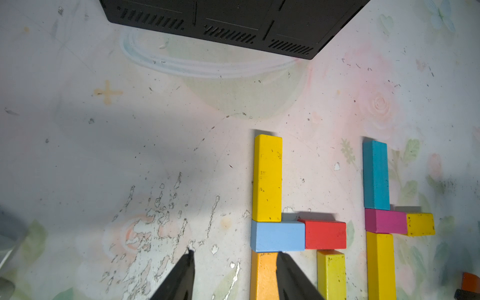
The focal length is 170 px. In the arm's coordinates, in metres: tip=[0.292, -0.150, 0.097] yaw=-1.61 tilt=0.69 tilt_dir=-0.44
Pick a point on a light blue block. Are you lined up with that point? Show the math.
Light blue block: at (375, 195)
Going straight down, the gripper lands at: (210, 220)
Gap right in the image ~ 0.221 m
Gap up in the image ~ 0.021 m
Image right, in the arm's axes = (cos(yaw), sin(yaw)) = (cos(-1.61), sin(-1.61)) = (-0.039, -0.999)
Image up, in the arm's axes = (-sin(yaw), cos(yaw)) = (0.999, -0.039)
Move = gap right * image right + gap up * image up = 0.221 * (-0.039, -0.999) + 0.021 * (0.999, -0.039) = (0.012, -0.222) m
New position = tip + move = (0.292, -0.150) + (0.012, -0.222) = (0.304, -0.372) m
Distance to move = sqrt(0.012**2 + (-0.222)**2) = 0.222 m
Lined up (within 0.02 m)? 0.222 >= 0.02, so no
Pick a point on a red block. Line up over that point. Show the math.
Red block: at (325, 233)
Going straight down, the gripper lands at: (210, 220)
Gap right in the image ~ 0.134 m
Gap up in the image ~ -0.019 m
Image right, in the arm's axes = (cos(yaw), sin(yaw)) = (cos(-1.61), sin(-1.61)) = (-0.039, -0.999)
Image up, in the arm's axes = (-sin(yaw), cos(yaw)) = (0.999, -0.039)
Move = gap right * image right + gap up * image up = 0.134 * (-0.039, -0.999) + (-0.019) * (0.999, -0.039) = (-0.024, -0.133) m
New position = tip + move = (0.292, -0.150) + (-0.024, -0.133) = (0.268, -0.283) m
Distance to move = sqrt((-0.024)**2 + (-0.133)**2) = 0.135 m
Already lined up (within 0.02 m)? 0.135 >= 0.02, so no
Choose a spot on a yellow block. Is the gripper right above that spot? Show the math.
Yellow block: at (267, 159)
Going straight down, the gripper lands at: (210, 220)
Gap right in the image ~ 0.060 m
Gap up in the image ~ 0.061 m
Image right, in the arm's axes = (cos(yaw), sin(yaw)) = (cos(-1.61), sin(-1.61)) = (-0.039, -0.999)
Image up, in the arm's axes = (-sin(yaw), cos(yaw)) = (0.999, -0.039)
Move = gap right * image right + gap up * image up = 0.060 * (-0.039, -0.999) + 0.061 * (0.999, -0.039) = (0.059, -0.062) m
New position = tip + move = (0.292, -0.150) + (0.059, -0.062) = (0.351, -0.212) m
Distance to move = sqrt(0.059**2 + (-0.062)**2) = 0.086 m
Lined up (within 0.02 m)? 0.086 >= 0.02, so no
